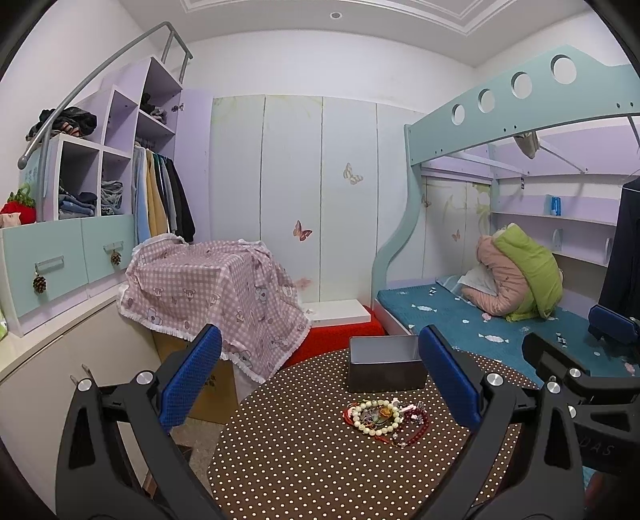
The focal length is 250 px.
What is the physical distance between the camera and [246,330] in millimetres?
863

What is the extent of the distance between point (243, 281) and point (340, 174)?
995 mm

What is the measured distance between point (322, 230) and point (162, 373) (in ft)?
5.214

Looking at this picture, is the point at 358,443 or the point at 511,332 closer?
the point at 358,443

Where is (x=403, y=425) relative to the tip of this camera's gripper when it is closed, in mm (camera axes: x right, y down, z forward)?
(127, 221, 163)

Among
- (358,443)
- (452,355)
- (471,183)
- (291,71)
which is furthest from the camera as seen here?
(471,183)

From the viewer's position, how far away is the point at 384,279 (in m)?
1.725

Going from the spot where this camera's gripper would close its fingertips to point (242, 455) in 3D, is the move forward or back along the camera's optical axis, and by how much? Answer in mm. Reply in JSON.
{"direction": "forward", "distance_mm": 108}

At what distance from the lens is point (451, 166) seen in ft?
5.345

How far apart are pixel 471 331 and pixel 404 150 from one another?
4.281ft

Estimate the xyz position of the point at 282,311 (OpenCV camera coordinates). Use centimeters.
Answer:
(-21.1, 30.1, 134.1)

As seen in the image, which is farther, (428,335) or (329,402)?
(329,402)

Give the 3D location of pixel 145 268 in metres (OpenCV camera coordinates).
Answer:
(-0.739, 0.048, 0.848)

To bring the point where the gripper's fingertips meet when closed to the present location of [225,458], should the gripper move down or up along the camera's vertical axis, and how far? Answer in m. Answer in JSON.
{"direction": "down", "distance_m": 0.237}

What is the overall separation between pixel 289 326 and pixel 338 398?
99.3cm

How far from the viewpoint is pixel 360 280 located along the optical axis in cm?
173.6

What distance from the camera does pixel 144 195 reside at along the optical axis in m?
0.919

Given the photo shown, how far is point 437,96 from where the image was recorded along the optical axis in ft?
5.167

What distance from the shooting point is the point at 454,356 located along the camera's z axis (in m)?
0.079

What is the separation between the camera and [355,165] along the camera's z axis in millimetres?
1584

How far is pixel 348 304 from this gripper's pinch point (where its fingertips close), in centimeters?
156.8

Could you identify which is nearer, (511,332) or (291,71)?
(511,332)

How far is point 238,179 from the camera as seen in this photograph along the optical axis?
1495mm

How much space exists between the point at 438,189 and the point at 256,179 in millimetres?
1338

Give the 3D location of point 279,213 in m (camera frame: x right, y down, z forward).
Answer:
(-0.266, -0.285, 1.579)

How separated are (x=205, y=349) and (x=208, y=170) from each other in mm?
1637

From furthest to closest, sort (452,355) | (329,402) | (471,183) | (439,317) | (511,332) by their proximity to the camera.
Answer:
(471,183) > (439,317) > (511,332) > (329,402) > (452,355)
